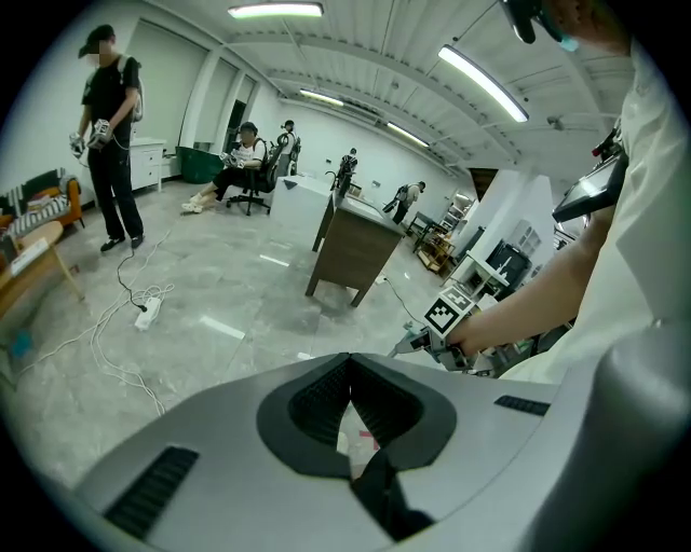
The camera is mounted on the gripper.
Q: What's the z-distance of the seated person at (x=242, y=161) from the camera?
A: 144.7 centimetres
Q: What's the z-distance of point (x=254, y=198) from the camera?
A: 207.8 centimetres
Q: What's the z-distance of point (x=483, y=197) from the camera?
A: 274.0 centimetres
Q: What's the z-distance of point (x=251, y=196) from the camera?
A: 199.9 centimetres
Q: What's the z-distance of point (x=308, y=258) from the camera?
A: 170.2 centimetres
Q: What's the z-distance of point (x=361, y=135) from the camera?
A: 406.4 centimetres
